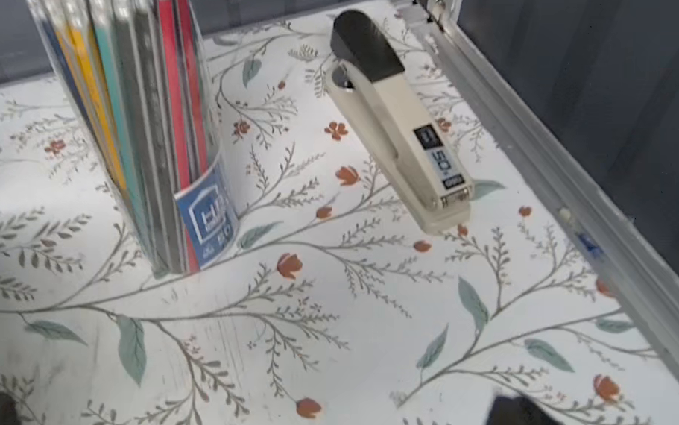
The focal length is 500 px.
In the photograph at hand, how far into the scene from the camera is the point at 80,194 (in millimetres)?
338

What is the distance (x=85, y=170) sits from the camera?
0.351 metres

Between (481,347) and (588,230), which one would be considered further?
(588,230)

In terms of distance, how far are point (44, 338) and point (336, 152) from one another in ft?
0.720

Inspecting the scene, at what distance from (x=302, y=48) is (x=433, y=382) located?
0.276m

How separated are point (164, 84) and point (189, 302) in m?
0.137

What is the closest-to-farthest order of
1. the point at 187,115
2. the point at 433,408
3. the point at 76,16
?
the point at 76,16 → the point at 187,115 → the point at 433,408

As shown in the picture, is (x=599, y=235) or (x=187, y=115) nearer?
(x=187, y=115)

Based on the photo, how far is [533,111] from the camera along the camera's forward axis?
0.456 meters

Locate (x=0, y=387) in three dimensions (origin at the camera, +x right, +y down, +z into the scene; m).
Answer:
(-0.188, 0.090, 0.265)

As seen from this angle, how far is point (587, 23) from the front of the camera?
0.373 meters

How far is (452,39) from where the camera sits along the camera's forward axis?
49.2 cm

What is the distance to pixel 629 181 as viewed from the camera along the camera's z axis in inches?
15.09

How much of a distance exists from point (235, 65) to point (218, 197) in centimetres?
17.9

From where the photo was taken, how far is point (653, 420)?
28.3 centimetres

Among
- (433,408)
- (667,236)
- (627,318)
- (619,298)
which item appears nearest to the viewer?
(433,408)

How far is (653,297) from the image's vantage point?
35.5 cm

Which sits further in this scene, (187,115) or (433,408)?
(433,408)

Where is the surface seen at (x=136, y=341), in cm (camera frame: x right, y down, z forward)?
(-11.8, 6.8, 28.4)

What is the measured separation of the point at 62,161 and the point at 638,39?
0.402 meters

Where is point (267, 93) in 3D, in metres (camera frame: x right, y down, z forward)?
(-0.061, -0.092, 0.401)

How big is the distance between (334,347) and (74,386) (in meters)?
0.143

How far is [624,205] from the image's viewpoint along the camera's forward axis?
393 mm
